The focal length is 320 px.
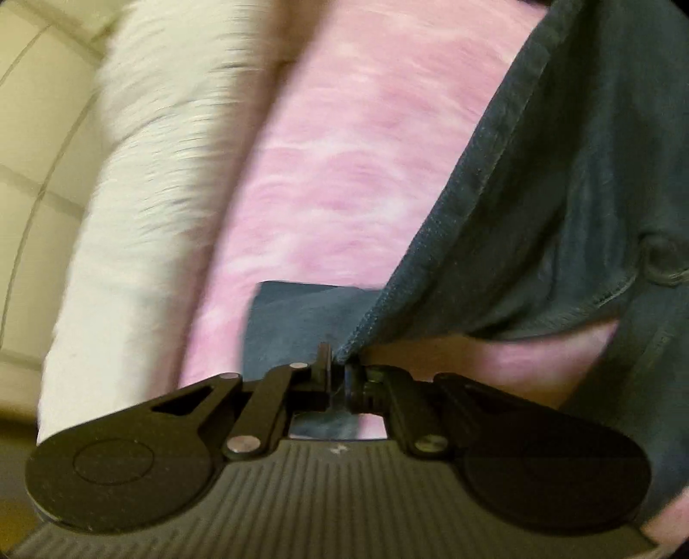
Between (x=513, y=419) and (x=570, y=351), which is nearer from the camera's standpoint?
(x=513, y=419)

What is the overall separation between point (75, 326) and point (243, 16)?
68.6 cm

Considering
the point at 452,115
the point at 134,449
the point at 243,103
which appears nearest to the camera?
the point at 134,449

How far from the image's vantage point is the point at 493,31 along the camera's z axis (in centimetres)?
33.1

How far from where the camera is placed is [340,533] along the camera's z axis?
0.132 ft

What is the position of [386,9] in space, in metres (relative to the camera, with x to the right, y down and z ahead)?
(0.083, -0.531, 0.467)

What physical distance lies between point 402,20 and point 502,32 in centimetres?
19.4

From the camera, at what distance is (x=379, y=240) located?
32.1cm

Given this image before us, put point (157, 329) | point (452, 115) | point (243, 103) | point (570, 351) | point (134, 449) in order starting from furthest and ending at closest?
point (243, 103) → point (157, 329) → point (452, 115) → point (570, 351) → point (134, 449)

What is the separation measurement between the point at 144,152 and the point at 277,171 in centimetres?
32.9

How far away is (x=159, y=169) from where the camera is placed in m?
0.439

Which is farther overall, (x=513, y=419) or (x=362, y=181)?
(x=362, y=181)

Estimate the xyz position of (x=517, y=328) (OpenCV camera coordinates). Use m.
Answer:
(0.136, 0.040, 0.224)

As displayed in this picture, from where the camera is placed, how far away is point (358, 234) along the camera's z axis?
1.103ft

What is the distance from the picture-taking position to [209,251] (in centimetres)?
45.0

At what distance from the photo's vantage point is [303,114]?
45.1 centimetres

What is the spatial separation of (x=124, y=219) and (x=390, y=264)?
46.3 centimetres

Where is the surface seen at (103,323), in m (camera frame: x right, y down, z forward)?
(-0.371, 0.070, 0.391)

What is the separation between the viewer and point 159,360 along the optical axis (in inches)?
15.59

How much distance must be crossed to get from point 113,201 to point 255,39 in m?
0.434

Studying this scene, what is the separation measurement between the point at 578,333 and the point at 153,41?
3.070 feet

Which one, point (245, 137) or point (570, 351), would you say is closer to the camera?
point (570, 351)

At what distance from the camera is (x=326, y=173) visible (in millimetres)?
387
